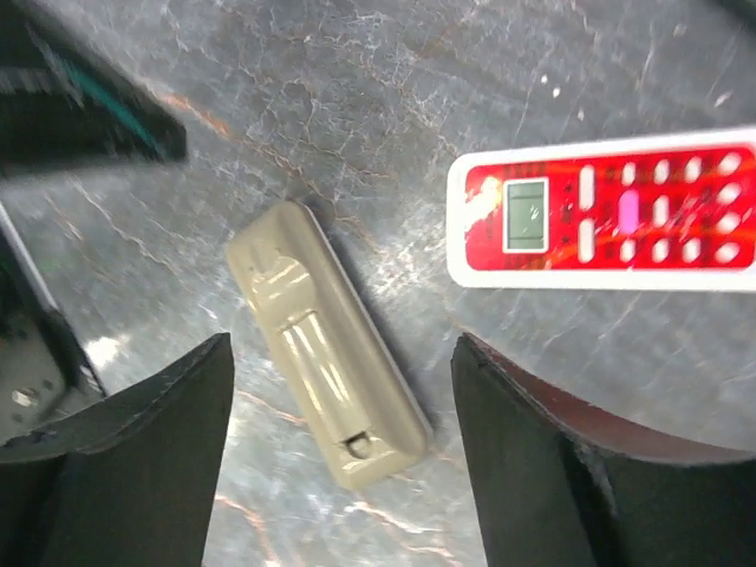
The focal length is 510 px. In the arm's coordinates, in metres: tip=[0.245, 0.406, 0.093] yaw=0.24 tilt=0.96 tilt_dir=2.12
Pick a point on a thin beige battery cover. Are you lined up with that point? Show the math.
Thin beige battery cover: pixel (370, 428)
Going straight down, the gripper lands at: (422, 324)
Offset right in the image ≈ -0.017 m
Offset up in the image ≈ -0.043 m
Image right, in the arm's axes = (cos(yaw), sin(yaw)) = (cos(0.24), sin(0.24)) = (0.971, 0.238)
Image up, in the arm's axes = (-sin(yaw), cos(yaw)) = (-0.238, 0.971)
Move = offset right * image right + offset up * image up = -0.017 * (0.971, 0.238) + (-0.043) * (-0.238, 0.971) = (-0.006, -0.046) m
New position = tip + move = (0.245, 0.406) + (-0.006, -0.046) = (0.239, 0.360) m
Distance to move = sqrt((-0.006)^2 + (-0.046)^2) = 0.046 m
Lined up (within 0.02 m)? 0.046 >= 0.02, so no
